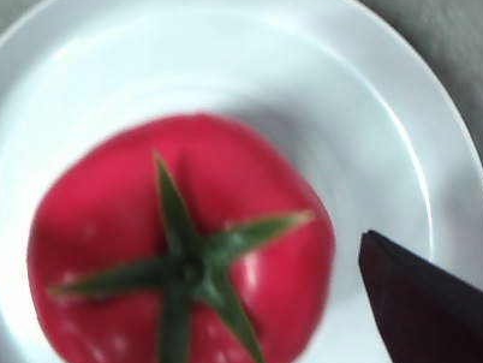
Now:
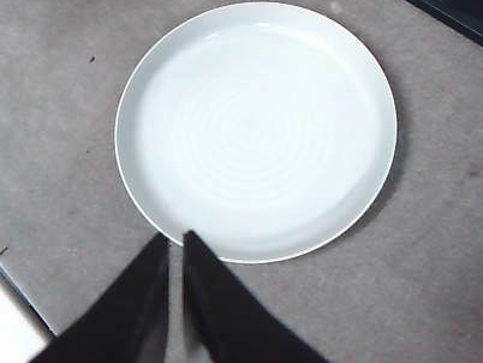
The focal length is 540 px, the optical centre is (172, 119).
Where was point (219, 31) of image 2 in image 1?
[139, 7]
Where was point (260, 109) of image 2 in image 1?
hidden
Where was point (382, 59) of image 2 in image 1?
[474, 101]
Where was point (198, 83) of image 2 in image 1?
[95, 117]
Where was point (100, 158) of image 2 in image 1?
out of view
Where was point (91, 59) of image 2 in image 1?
out of view
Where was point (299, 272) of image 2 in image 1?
out of view
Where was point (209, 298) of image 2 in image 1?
on the gripper
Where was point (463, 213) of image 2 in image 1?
out of view
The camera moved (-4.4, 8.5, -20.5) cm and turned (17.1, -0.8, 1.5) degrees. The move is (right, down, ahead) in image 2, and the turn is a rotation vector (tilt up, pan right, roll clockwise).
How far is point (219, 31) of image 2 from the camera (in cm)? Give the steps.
In image 1: (139, 7)
Lens distortion: small
Without the rotation = (139, 7) rotated by (-17.1, 0.8, -1.5) degrees = (146, 171)
Parallax in y = 171 − 31 = 140 px
Pixels from centre = 171 − 119 = 52 px
Depth = (focal length × move down − pixels from centre × move ahead) / parallax = (540 × 8.5 − 52 × (-20.5)) / 140 = (4590 − (-1066)) / 140 = 5656 / 140 = 40.4 cm
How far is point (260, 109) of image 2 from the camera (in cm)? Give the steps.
In image 1: hidden, so can't triangulate
Estimated depth ≈ 37.7 cm
